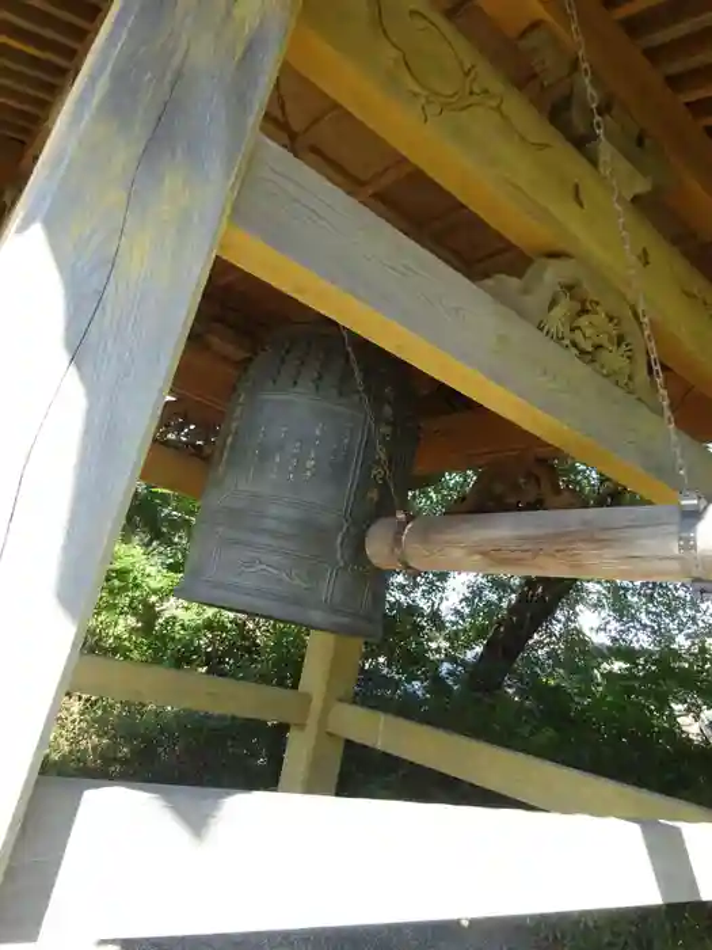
- I'm about to grab the bronze bell at (304, 483). How wide is it? Round it.
- ~0.6 m
- I need the actual distance from the bronze bell at (304, 483) to the carved relief figure at (582, 319), not the on-screen one. Round it.
- ~1.0 m
